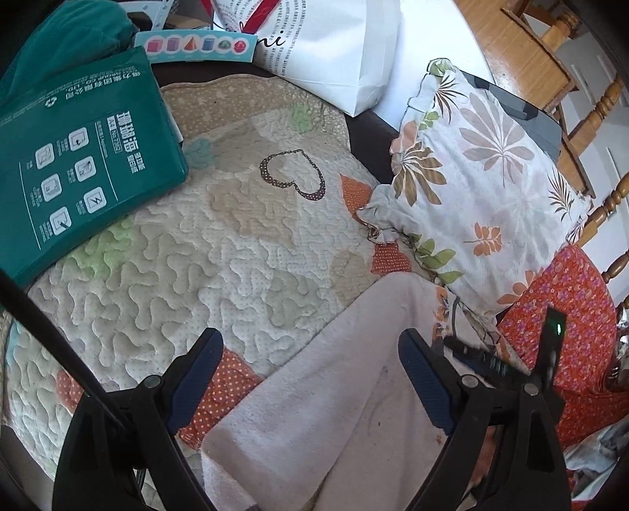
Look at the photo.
which is nearer, the floral pillow at pixel [480, 189] or the quilted mat at pixel [220, 252]
Answer:
the quilted mat
which is nearer, the spot at [186, 127] or the spot at [187, 329]
Answer:
the spot at [187, 329]
which is nearer, the spot at [179, 238] or the spot at [309, 155]
Answer:
the spot at [179, 238]
which is nearer, the spot at [163, 414] or the spot at [214, 300]
Answer:
the spot at [163, 414]
What is the direct line distance between the spot at [137, 256] and the floral pillow at pixel [480, 189] (centimeters)? Roughly is fine.
Answer:
approximately 51 cm
From this vantage point, how far off is the spot at [137, 256] (centimeters)? Roughly is fine.
Answer:
approximately 18 cm
